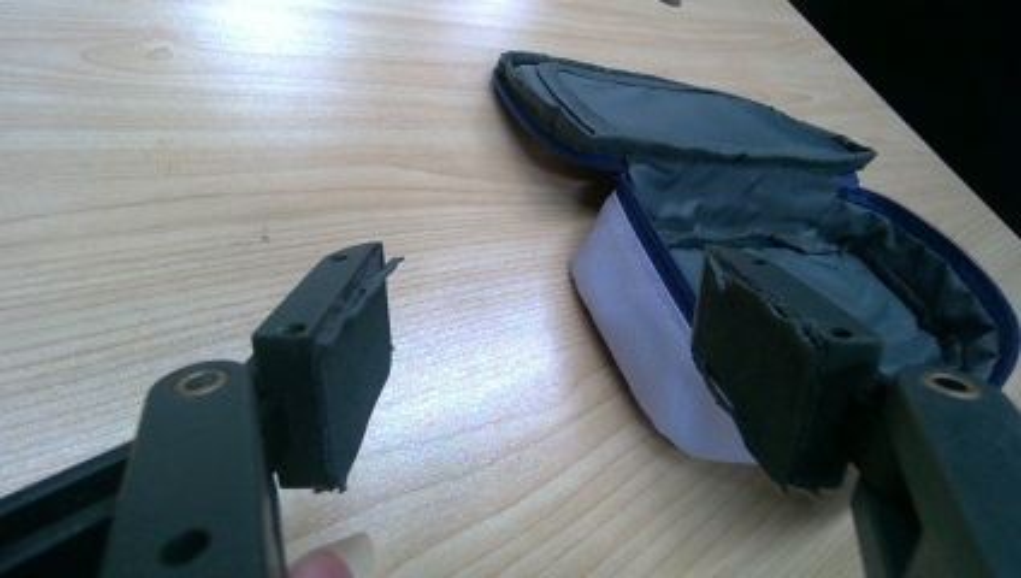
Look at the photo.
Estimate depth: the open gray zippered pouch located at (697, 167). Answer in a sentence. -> The distance from the camera to the open gray zippered pouch located at (697, 167) is 24.6 centimetres.
